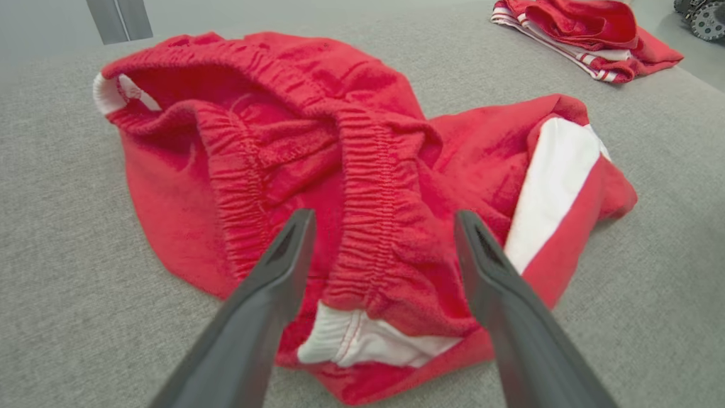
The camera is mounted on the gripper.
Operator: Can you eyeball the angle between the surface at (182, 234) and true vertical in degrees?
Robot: approximately 65 deg
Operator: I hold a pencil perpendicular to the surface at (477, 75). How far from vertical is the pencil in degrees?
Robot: approximately 0 deg
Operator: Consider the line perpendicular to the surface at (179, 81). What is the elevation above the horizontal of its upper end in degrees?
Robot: approximately 7 deg
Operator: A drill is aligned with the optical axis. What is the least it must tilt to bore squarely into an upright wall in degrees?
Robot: approximately 50 deg
